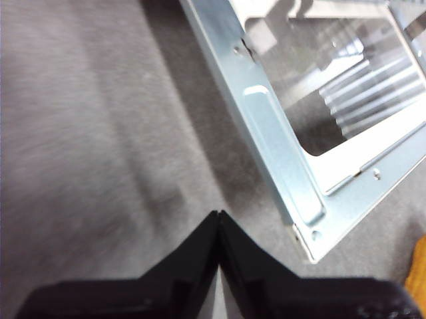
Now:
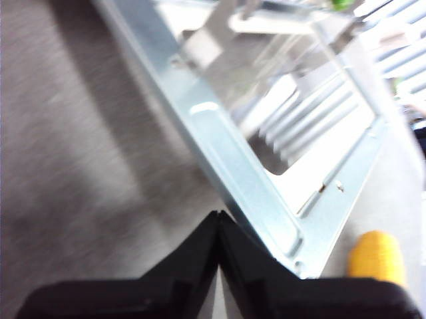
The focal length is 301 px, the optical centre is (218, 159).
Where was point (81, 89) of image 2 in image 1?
[164, 69]
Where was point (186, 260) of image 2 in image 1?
on the gripper
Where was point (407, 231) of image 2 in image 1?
out of view
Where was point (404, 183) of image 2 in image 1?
out of view
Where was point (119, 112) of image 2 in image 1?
[194, 89]
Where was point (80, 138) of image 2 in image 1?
[162, 109]
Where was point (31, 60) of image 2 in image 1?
[127, 45]
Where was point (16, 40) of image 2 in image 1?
[116, 28]
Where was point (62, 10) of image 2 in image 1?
[152, 2]
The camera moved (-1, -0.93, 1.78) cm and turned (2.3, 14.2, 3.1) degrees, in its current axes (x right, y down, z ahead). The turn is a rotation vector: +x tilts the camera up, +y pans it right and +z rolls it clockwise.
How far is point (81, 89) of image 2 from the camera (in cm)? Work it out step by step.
Same point in image 1: (164, 69)
Lens distortion: small
Corrected for the turn = (164, 69) rotated by (-2.3, -14.2, -3.1) degrees = (78, 81)
Disparity in y = 81 - 89 = -8 px, too small to triangulate
Depth by eye: about 16.0 cm
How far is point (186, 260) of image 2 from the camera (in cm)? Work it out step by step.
Same point in image 1: it moves with the camera, so can't triangulate
Depth by eye: about 8.8 cm
